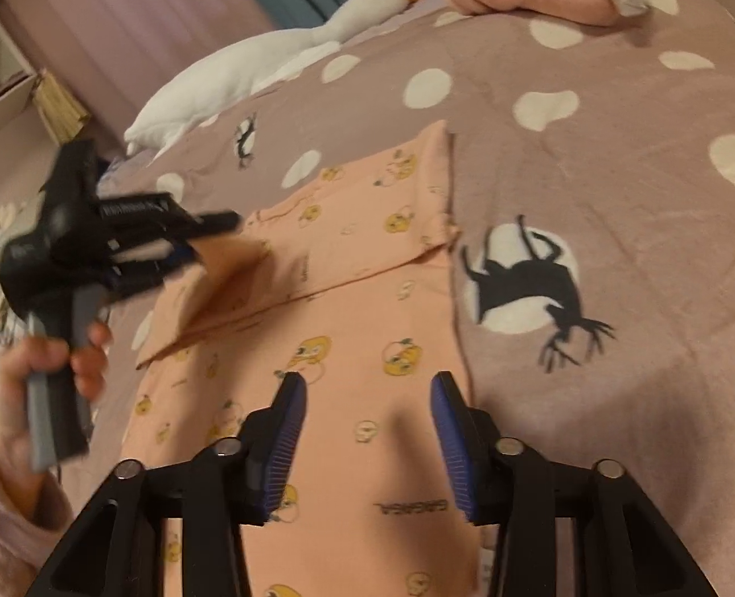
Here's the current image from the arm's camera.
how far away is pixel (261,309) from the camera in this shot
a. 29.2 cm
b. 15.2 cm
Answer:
a
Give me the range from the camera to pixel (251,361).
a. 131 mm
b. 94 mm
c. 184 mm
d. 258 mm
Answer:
d
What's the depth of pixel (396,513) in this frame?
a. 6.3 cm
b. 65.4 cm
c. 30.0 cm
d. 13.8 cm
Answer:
d
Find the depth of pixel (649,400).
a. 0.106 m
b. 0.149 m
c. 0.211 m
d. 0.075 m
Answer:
a
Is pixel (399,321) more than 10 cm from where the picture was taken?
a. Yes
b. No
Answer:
a
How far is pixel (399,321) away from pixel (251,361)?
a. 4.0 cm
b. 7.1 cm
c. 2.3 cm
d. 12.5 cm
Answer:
d
